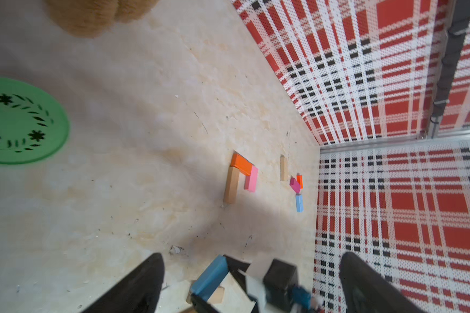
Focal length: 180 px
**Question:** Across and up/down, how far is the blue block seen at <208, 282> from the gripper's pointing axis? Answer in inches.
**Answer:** Shift 2.3 inches left and 6.3 inches down.

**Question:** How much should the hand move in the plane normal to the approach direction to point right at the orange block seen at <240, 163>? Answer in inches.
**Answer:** It's 1.0 inches left and 4.4 inches down.

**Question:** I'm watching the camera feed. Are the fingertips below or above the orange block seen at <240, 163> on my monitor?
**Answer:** In the photo, the fingertips are below the orange block seen at <240, 163>.

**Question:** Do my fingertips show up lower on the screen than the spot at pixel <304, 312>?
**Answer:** No.

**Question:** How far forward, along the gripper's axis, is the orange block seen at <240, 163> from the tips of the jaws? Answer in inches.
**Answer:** That'd be 12.5 inches.

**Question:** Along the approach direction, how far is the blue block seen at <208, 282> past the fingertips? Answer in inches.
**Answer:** Around 3.4 inches forward.

